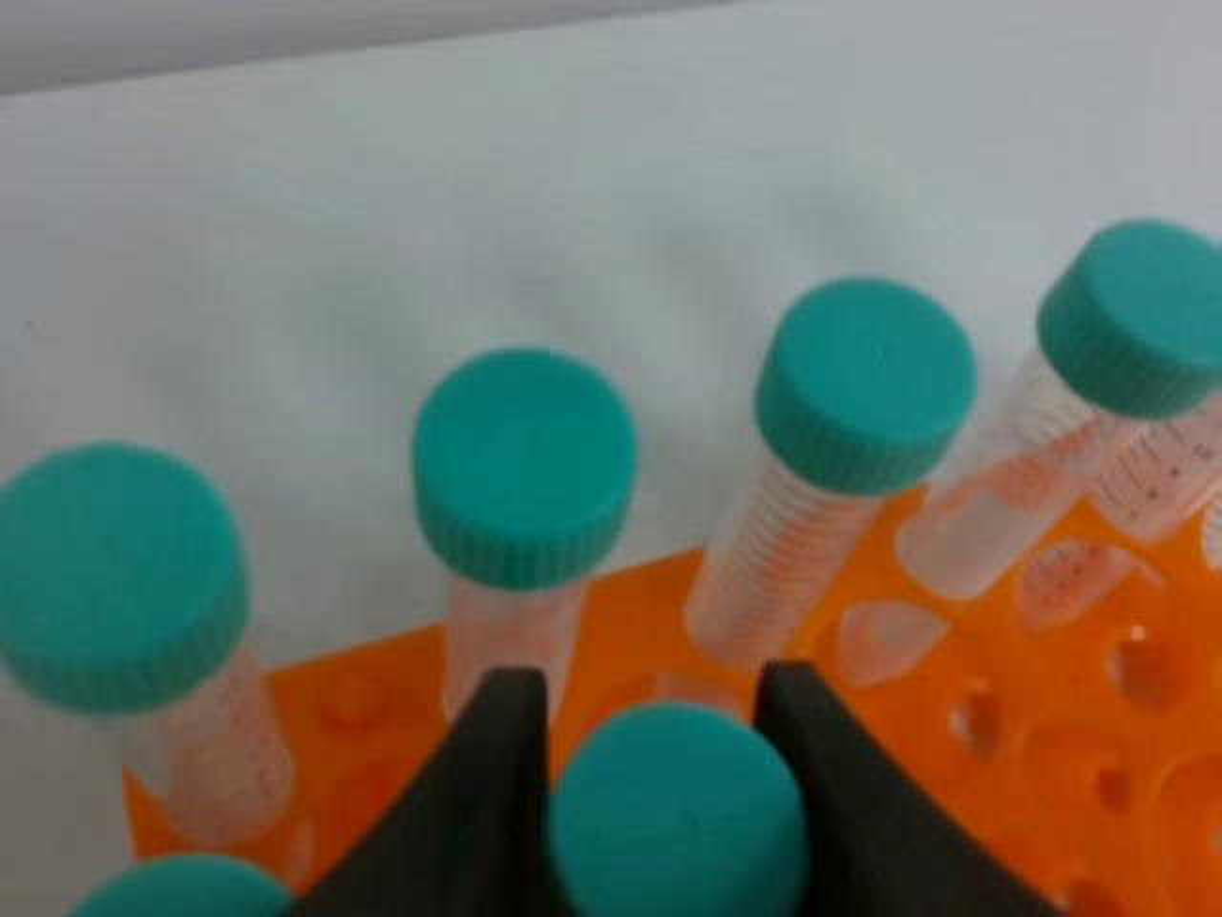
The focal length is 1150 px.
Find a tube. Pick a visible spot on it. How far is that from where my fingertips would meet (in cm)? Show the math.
Where the fingertips would meet: at (652, 746), depth ≈ 12.4 cm
Tube: at (674, 812), depth ≈ 9.3 cm
Ahead = object depth - fingertip depth = 9.3 - 12.4 = -3.1 cm
Right of the fingertips ≈ 0.1 cm
Down from the fingertips ≈ -0.2 cm
Total distance = √(ahead² + right² + down²) = √((-3.1)² + 0.1² + (-0.2)²) = 3.1 cm
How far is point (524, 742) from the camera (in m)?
0.10
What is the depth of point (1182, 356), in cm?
13.5
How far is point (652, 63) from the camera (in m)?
0.32
